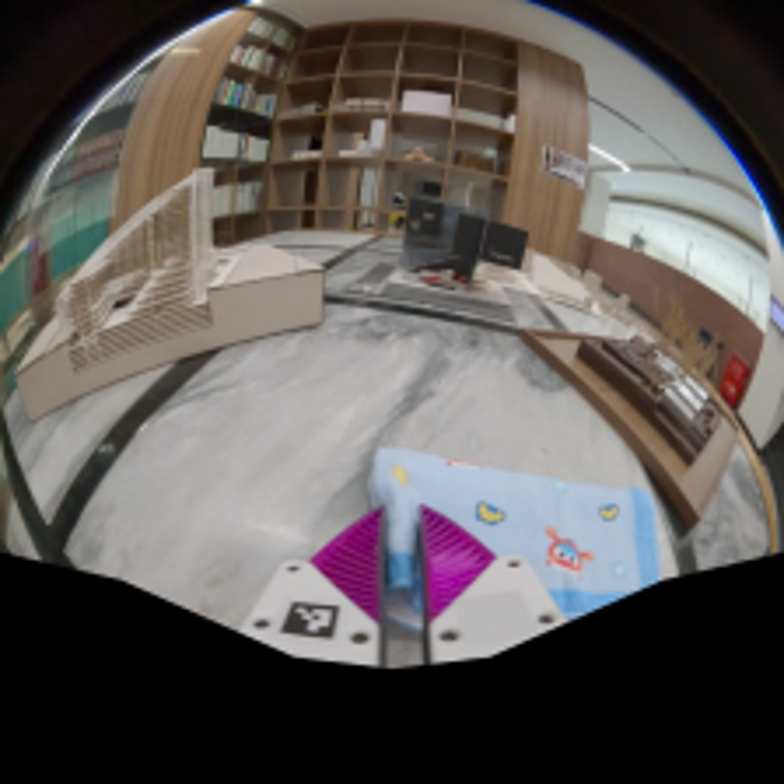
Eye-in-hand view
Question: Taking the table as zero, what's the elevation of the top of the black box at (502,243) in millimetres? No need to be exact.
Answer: 179 millimeters.

